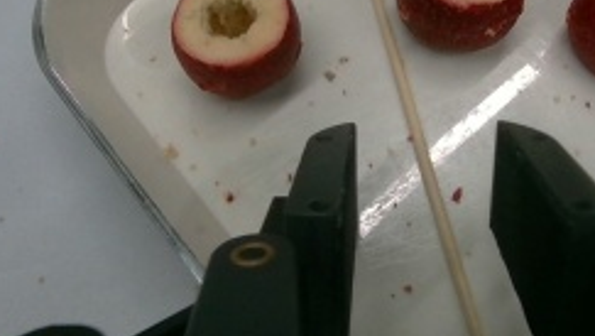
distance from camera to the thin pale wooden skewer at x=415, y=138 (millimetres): 123
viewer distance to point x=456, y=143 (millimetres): 122
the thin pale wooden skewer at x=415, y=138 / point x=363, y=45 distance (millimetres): 29
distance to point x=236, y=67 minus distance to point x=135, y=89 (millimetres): -21
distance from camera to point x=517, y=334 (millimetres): 106
